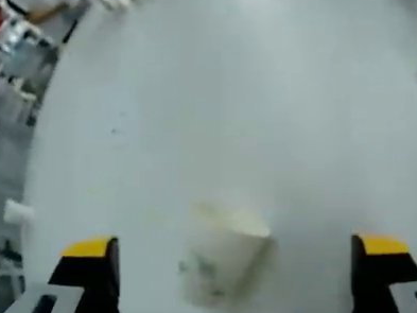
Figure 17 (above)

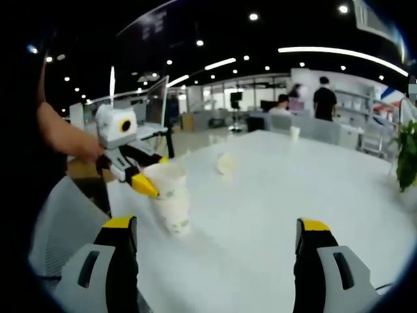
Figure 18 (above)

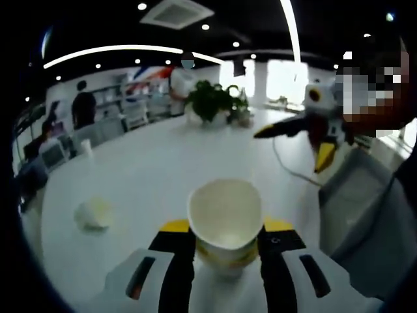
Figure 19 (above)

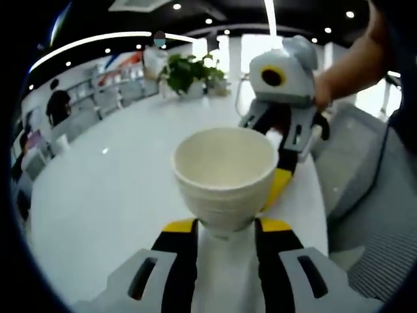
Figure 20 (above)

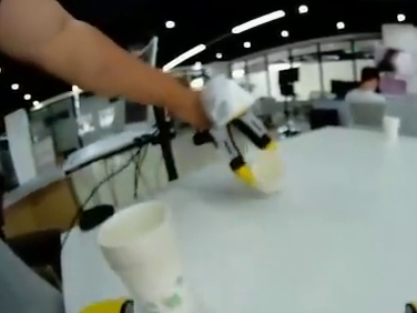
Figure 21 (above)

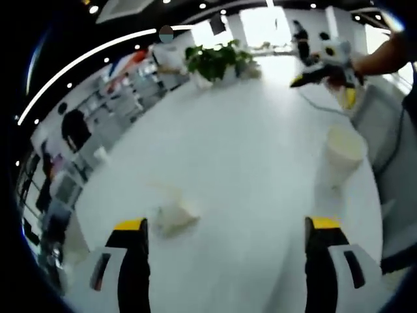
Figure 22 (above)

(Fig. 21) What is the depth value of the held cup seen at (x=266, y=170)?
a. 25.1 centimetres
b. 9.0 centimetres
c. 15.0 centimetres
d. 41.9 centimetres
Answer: d.
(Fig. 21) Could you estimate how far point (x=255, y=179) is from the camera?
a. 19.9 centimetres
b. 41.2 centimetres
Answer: b.
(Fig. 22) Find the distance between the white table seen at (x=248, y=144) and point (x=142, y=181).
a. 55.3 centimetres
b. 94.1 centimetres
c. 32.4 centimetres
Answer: c.
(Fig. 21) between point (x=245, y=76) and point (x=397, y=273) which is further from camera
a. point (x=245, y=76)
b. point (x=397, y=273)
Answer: a.
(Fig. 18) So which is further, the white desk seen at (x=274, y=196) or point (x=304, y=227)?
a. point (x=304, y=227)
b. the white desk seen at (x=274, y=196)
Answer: b.
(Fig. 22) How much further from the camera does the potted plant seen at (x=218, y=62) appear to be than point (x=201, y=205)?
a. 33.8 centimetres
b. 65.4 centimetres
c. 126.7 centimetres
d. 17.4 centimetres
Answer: a.
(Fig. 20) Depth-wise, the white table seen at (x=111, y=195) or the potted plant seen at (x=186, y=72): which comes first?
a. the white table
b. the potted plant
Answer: a.
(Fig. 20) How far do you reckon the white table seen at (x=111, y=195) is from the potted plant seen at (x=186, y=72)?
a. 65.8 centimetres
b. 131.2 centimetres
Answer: a.
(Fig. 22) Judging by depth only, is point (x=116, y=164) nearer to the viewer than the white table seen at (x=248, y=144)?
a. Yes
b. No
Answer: b.
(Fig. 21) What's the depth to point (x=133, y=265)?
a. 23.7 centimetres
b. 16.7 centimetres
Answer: b.
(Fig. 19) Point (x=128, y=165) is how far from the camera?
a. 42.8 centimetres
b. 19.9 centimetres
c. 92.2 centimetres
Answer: a.
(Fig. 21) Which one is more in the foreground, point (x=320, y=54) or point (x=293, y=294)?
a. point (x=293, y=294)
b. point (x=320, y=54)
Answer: a.
